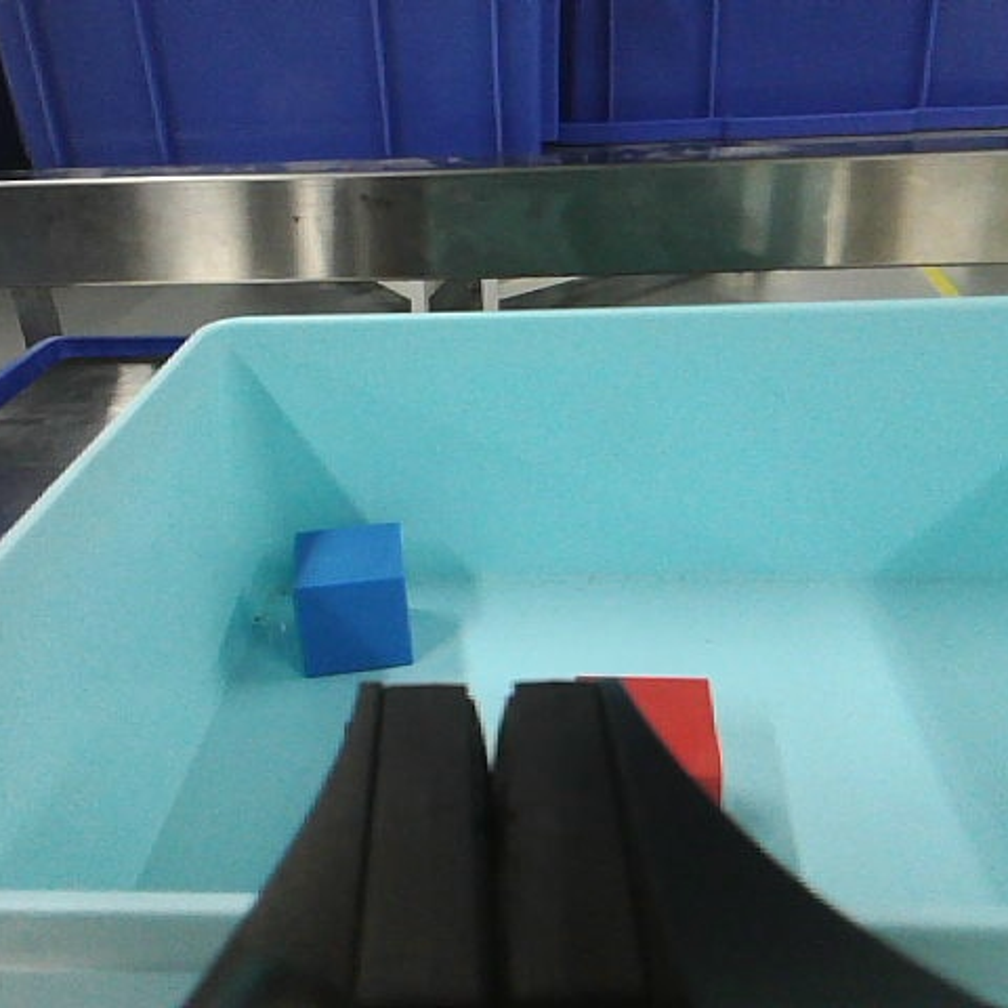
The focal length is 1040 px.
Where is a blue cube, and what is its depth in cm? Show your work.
Pixel: (349, 597)
Endpoints: (343, 528), (357, 670)
Span in pixels = √((357 − 343)² + (670 − 528)²) = 143 px
Actual span ≈ 4.6 cm
Depth = focal length × actual span / span in pixels = 1040 × 4.6 / 143 = 33.5 cm
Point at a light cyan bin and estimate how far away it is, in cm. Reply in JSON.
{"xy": [66, 633], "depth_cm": 23.8}
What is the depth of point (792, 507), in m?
0.357
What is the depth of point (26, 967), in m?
0.145
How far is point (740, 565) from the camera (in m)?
0.368
